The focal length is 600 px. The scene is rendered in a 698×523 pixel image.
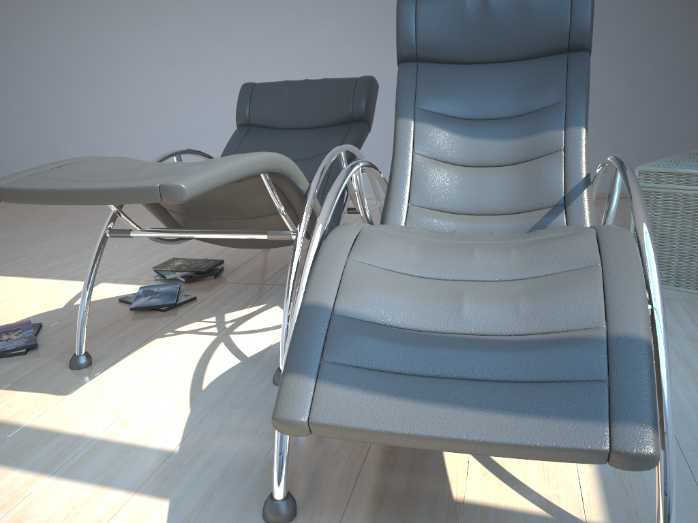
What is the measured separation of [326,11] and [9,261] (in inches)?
115

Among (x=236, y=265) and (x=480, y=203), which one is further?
(x=236, y=265)

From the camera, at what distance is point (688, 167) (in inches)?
98.7

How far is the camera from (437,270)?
1336 mm

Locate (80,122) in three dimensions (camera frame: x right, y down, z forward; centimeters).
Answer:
(-248, -128, 556)

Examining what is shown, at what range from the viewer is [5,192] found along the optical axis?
1.57 m

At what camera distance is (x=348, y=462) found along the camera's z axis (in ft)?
4.88

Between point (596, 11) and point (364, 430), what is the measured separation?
4225 mm

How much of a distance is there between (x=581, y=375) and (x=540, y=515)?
1.39ft

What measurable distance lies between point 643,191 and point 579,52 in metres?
0.71

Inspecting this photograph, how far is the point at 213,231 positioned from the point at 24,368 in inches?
32.2

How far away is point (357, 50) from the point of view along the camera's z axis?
4.76m

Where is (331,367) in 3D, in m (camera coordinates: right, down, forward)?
(-0.03, 0.20, 1.12)

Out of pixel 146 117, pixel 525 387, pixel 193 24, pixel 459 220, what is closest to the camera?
pixel 525 387

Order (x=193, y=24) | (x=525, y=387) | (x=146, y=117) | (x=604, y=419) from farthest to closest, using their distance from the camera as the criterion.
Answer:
(x=146, y=117) → (x=193, y=24) → (x=525, y=387) → (x=604, y=419)

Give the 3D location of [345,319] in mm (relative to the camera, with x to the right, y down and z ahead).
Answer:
(-6, 117, 1213)

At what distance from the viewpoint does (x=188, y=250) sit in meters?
3.66

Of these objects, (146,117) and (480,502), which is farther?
(146,117)

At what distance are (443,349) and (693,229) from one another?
184 cm

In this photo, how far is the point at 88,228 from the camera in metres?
4.45

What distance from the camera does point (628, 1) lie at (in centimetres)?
421

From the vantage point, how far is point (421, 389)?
1.06 m

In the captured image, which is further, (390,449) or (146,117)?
(146,117)
